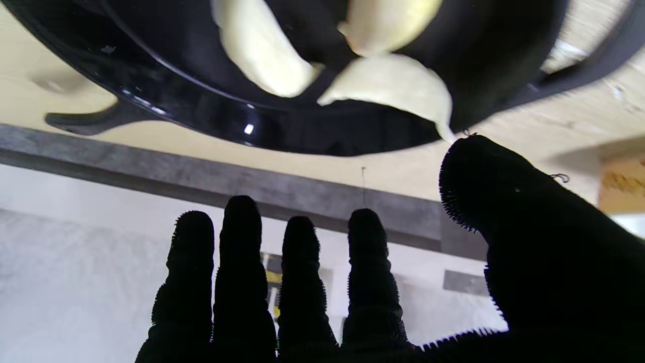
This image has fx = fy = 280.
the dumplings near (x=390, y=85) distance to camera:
15 centimetres
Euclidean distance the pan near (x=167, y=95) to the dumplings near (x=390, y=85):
15 centimetres
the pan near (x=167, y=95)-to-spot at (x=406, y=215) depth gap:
33 centimetres
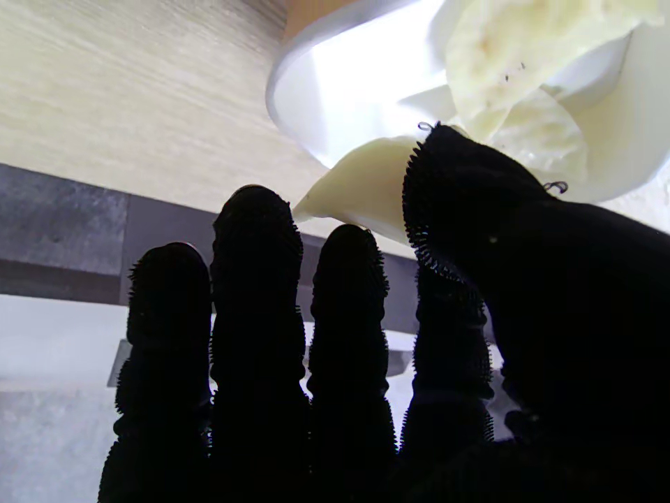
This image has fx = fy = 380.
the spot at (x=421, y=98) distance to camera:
19 centimetres
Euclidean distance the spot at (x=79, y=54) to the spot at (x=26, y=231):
17 centimetres
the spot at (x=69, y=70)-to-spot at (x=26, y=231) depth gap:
10 centimetres
